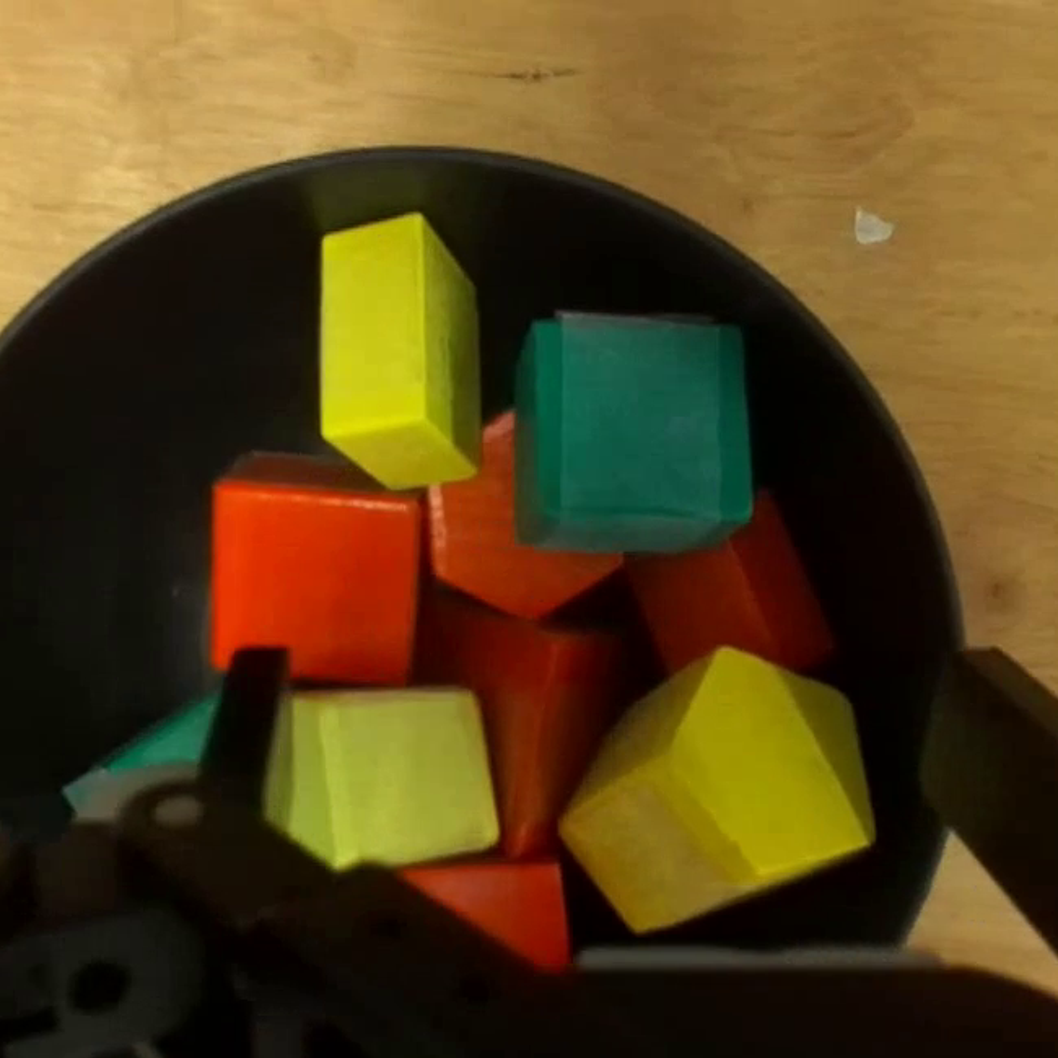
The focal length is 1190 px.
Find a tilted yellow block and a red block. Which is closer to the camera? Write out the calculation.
Tilted yellow block: at (728, 773), depth ≈ 19.5 cm
Red block: at (314, 577), depth ≈ 21.6 cm
Comparison: 19.5 < 21.6
Answer: tilted yellow block
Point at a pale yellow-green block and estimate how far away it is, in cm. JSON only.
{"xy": [404, 780], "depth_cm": 20.6}
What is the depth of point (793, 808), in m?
0.195
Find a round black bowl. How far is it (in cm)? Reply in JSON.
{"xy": [46, 570], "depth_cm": 22.0}
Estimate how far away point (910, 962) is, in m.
0.097
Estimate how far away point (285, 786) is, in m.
0.152
